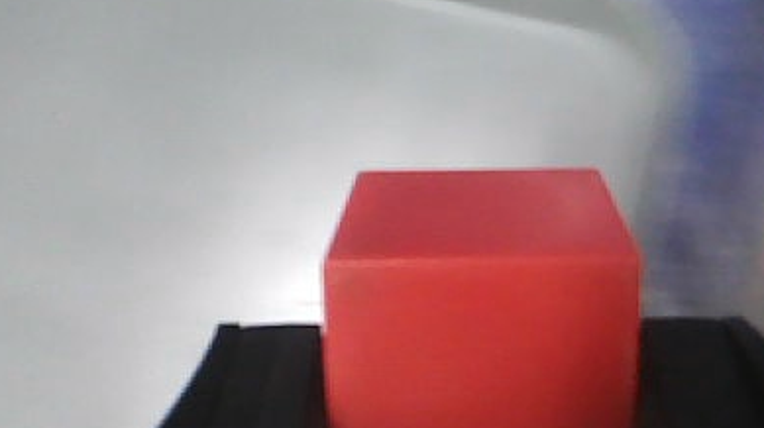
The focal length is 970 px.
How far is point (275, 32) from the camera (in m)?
0.279
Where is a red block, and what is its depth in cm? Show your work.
Location: (486, 287)
Opposite edges: (324, 353), (637, 350)
Apparent size = √((637 − 324)² + (353 − 350)²) = 313 px
Actual size ≈ 3.4 cm
Depth = focal length × actual size ÷ apparent size = 970 × 3.4 ÷ 313 = 10.5 cm
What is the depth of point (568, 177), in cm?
13.6
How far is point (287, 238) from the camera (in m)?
0.265
